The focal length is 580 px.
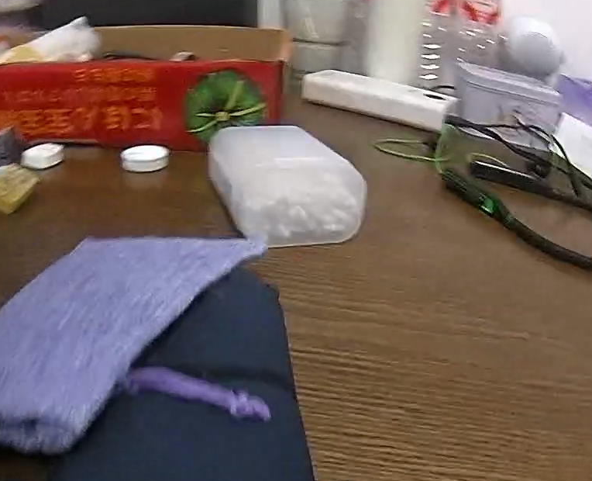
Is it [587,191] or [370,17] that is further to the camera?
[370,17]

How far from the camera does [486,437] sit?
0.194m

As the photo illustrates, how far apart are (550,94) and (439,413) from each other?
0.451m

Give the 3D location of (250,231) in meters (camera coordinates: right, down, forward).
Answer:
(-0.023, -0.005, 0.292)

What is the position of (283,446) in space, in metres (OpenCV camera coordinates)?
(-0.002, 0.047, 0.128)

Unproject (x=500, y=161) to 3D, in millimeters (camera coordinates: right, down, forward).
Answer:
(183, -75, 489)

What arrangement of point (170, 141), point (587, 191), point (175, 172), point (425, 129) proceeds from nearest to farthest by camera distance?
point (175, 172)
point (170, 141)
point (587, 191)
point (425, 129)

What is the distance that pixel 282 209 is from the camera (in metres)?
0.290

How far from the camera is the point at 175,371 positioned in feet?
0.477

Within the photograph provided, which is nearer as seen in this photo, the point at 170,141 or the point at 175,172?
the point at 175,172

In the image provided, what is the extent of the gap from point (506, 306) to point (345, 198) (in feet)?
0.320

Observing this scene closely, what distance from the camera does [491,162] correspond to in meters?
0.473

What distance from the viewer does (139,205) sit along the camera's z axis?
33.3 centimetres

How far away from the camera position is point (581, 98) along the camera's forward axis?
0.542m

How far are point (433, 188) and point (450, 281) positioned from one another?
0.130 metres

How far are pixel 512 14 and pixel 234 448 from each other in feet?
2.355

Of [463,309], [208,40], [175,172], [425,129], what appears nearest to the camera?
[463,309]

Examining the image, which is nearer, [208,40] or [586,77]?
[208,40]

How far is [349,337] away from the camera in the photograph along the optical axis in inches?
9.34

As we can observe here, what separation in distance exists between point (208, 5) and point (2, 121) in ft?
1.017

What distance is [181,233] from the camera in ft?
0.998

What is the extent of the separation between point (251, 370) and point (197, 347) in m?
0.018

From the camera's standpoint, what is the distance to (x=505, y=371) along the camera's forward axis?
0.229 metres
